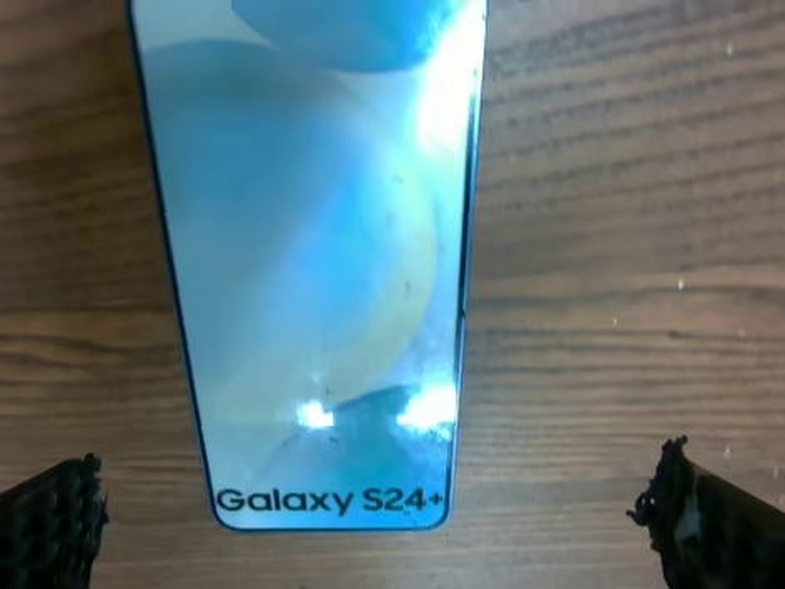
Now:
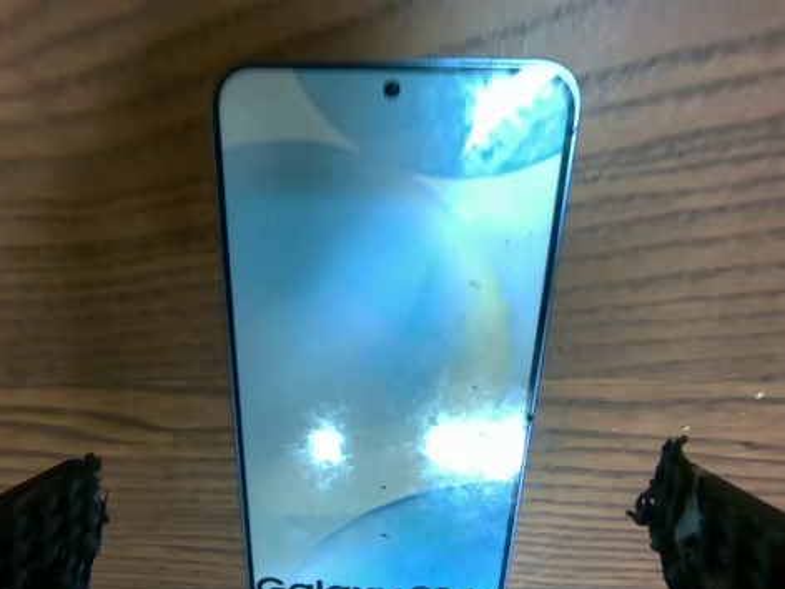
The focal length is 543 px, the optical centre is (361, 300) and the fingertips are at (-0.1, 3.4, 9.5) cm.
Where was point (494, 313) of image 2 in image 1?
[420, 210]
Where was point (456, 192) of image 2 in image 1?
[375, 87]
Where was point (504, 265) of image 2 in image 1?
[426, 159]
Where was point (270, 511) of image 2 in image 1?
[224, 423]
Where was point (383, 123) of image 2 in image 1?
[298, 20]
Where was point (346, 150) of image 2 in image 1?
[265, 49]
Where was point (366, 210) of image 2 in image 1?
[293, 112]
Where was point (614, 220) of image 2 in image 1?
[533, 113]
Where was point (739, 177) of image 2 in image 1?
[649, 64]
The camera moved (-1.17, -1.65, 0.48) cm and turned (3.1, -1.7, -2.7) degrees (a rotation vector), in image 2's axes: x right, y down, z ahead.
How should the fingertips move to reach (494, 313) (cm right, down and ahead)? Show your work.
In image 1: (420, 210)
Lens distortion: small
Without the rotation = (420, 210) rotated by (-3.1, 1.7, 2.7) degrees = (439, 243)
Disparity in y = 243 - 313 = -70 px
Pixels from centre = 243 - 300 = -57 px
Depth = (focal length * move down - pixels from centre * move ahead) / disparity = (543 * (-1.65) - (-57) * 0.48) / (-70) = (-895.95 - (-27.36)) / (-70) = -868.59 / (-70) = 12.4 cm
Right of the camera = (x - centre x) * depth / focal length = (494 - 361) * 12.4 / 543 = 3.0 cm
Down from the camera = (y - centre y) * depth / focal length = (313 - 300) * 12.4 / 543 = 0.3 cm
Offset = (right, down, depth) - fingertips = (3.0, 0.3, 12.4) - (-0.1, 3.4, 9.5) = (3.1, -3.1, 2.9) cm
Between the fingers? no
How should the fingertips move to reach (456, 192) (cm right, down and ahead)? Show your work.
In image 1: (375, 87)
Lens distortion: small
Without the rotation = (375, 87) rotated by (-3.1, 1.7, 2.7) degrees = (400, 121)
Disparity in y = 121 - 192 = -71 px
Pixels from centre = 121 - 300 = -179 px
Depth = (focal length * move down - pixels from centre * move ahead) / disparity = (543 * (-1.65) - (-179) * 0.48) / (-71) = (-895.95 - (-85.92)) / (-71) = -810.03 / (-71) = 11.4 cm
Right of the camera = (x - centre x) * depth / focal length = (456 - 361) * 11.4 / 543 = 2.0 cm
Down from the camera = (y - centre y) * depth / focal length = (192 - 300) * 11.4 / 543 = -2.3 cm
Offset = (right, down, depth) - fingertips = (2.0, -2.3, 11.4) - (-0.1, 3.4, 9.5) = (2.1, -5.7, 1.9) cm
Between the fingers? no
